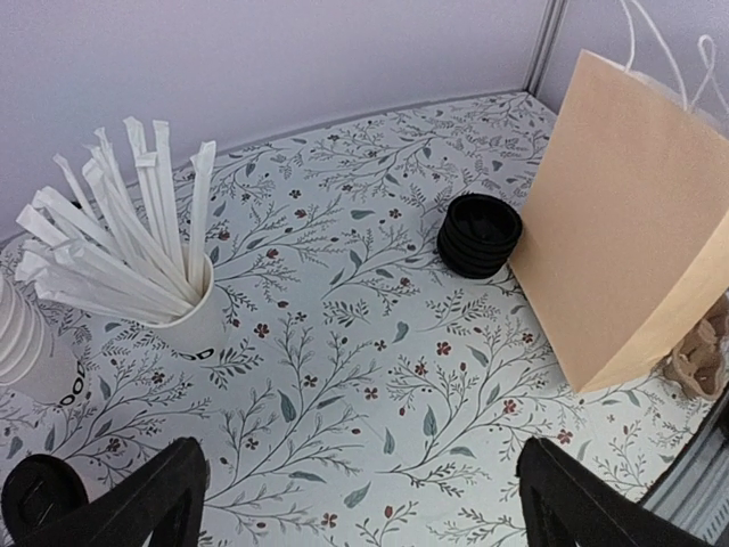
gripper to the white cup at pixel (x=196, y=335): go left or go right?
left
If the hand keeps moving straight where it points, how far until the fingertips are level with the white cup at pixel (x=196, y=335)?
0.205 m
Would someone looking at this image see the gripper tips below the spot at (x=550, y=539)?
no
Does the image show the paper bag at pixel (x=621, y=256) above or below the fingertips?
above
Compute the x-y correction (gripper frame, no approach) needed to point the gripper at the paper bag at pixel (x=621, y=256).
right 0.219 m; down 0.024 m
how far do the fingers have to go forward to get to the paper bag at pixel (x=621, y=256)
0.194 m
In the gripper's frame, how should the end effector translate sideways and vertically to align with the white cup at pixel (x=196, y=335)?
left 0.149 m; down 0.107 m
